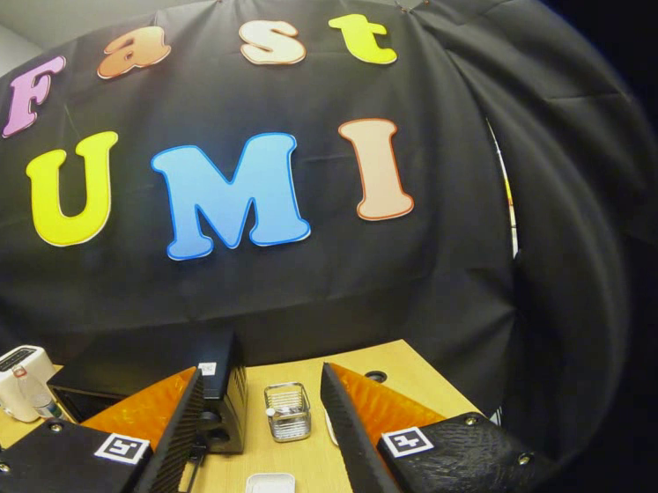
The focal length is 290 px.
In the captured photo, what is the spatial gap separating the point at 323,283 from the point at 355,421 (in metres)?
0.60

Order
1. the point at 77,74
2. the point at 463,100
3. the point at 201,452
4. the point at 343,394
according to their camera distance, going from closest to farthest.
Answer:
the point at 343,394 < the point at 201,452 < the point at 77,74 < the point at 463,100

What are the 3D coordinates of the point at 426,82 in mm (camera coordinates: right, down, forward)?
(357, -580, 726)

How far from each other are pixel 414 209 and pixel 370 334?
39.7cm

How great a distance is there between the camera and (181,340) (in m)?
0.48

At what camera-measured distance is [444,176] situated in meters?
0.75

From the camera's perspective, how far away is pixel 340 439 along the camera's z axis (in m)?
0.09

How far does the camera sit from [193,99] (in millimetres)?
546

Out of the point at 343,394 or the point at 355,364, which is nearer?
the point at 343,394

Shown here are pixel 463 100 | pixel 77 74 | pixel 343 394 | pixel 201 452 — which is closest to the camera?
pixel 343 394

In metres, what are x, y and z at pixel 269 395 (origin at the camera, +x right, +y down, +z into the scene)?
(-0.097, 0.327, 0.468)

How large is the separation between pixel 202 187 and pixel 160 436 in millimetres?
609

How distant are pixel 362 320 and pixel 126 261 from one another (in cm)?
62.1

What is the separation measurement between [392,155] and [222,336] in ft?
2.11

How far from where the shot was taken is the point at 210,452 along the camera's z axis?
1.121 ft

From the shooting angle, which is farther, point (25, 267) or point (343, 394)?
point (25, 267)

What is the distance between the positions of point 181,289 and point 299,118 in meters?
0.55

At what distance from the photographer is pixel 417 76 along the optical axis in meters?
0.72

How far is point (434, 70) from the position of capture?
0.72 meters

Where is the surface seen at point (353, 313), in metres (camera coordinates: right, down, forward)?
(0.070, 0.195, 0.717)

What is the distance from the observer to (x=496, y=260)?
793 millimetres

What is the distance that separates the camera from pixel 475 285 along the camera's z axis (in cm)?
78.3

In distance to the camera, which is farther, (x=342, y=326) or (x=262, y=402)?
(x=342, y=326)
